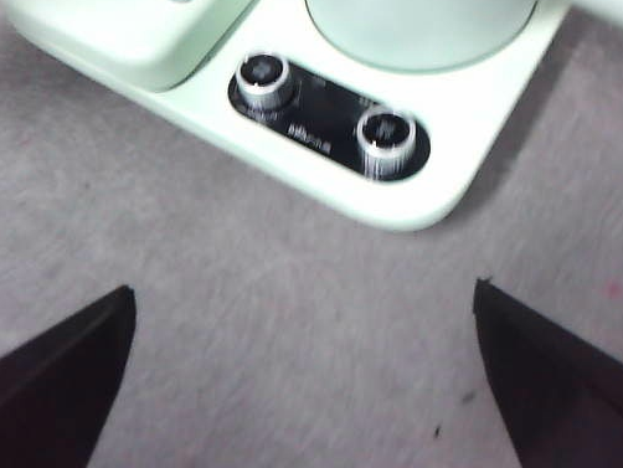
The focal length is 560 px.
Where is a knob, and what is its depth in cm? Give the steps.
Position in the image: (386, 132)
Opposite edges: (385, 107), (385, 176)
Size in pixels = 176 - 107 = 69 px
True size ≈ 4.0 cm
Depth = focal length · true size / size in pixels = 560 · 4.0 / 69 = 32.5 cm
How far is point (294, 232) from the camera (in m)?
0.370
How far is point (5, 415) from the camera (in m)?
0.078
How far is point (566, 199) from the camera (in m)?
0.360
